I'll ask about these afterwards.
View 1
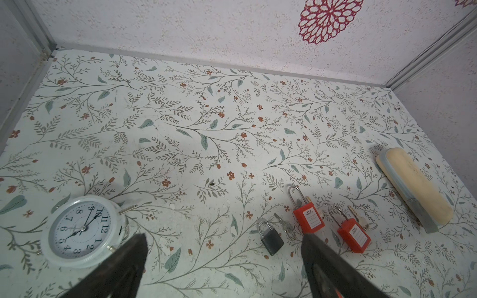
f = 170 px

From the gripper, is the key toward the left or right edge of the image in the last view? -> right
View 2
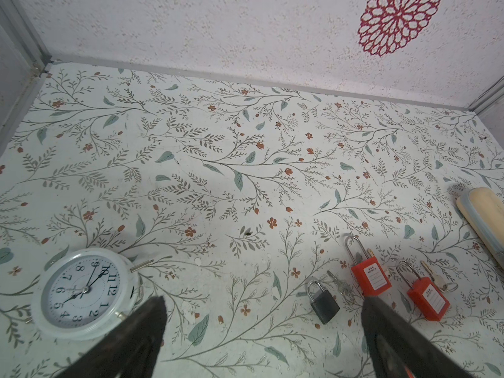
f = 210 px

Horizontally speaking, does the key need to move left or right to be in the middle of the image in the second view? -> left
